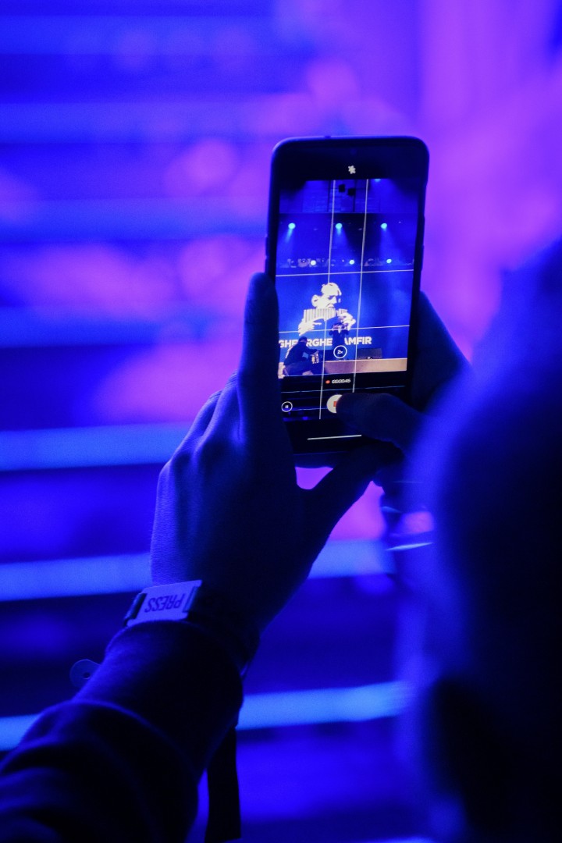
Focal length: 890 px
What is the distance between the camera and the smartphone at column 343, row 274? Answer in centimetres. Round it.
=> I'd say 46 centimetres.
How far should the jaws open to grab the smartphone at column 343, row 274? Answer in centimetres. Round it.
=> My estimate is 8 centimetres.
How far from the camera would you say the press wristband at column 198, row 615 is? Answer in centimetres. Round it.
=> Depth: 37 centimetres.
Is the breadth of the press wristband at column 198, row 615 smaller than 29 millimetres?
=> Yes.
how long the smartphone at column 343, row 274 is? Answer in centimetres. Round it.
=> 16 centimetres, roughly.
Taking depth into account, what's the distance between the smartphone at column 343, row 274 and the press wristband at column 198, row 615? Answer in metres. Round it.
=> The distance is about 0.19 metres.
